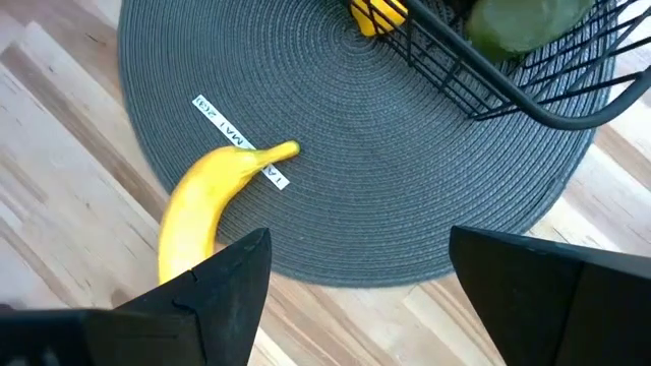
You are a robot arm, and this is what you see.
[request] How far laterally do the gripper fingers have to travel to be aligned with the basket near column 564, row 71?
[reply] Right: 15.5 centimeters
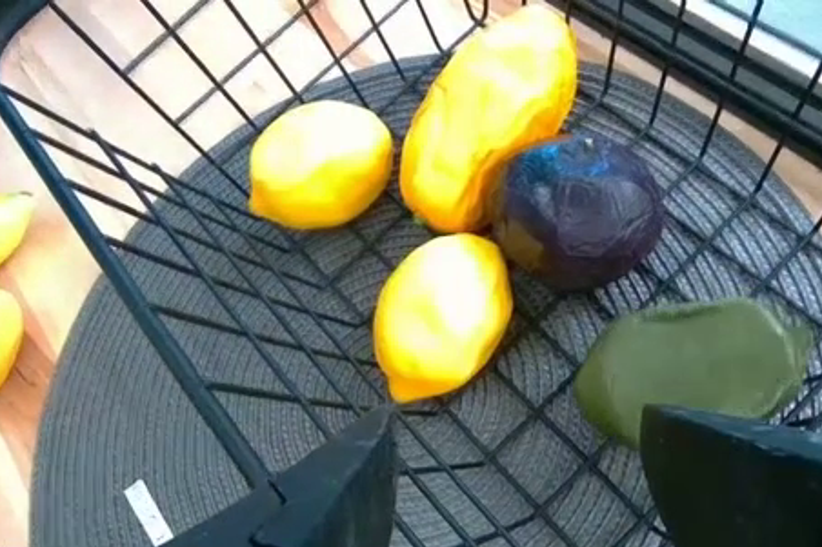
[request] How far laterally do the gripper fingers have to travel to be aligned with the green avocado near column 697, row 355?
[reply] Right: 6.3 centimeters
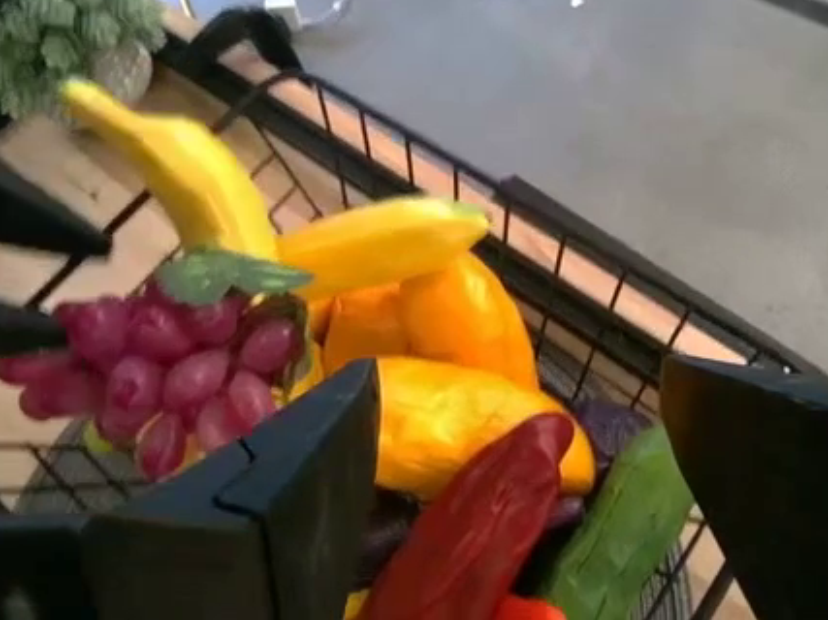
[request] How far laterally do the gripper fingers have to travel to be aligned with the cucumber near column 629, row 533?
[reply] Right: 5.1 centimeters
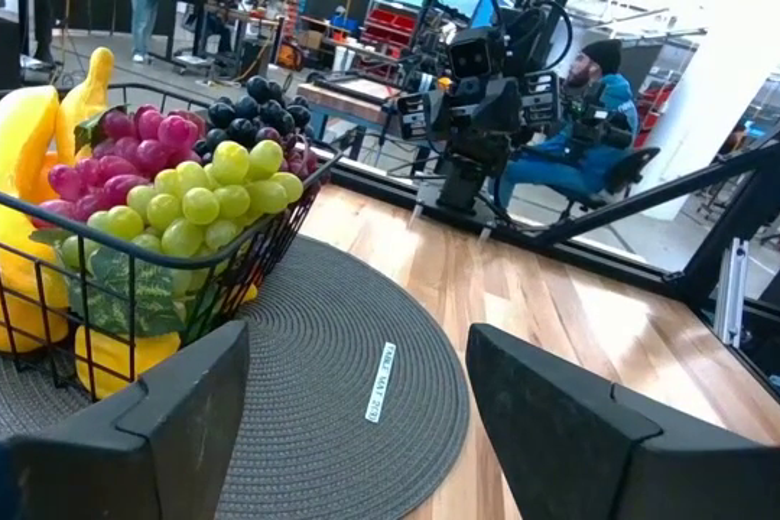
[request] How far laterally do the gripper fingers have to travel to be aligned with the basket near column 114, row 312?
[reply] Left: 11.5 centimeters
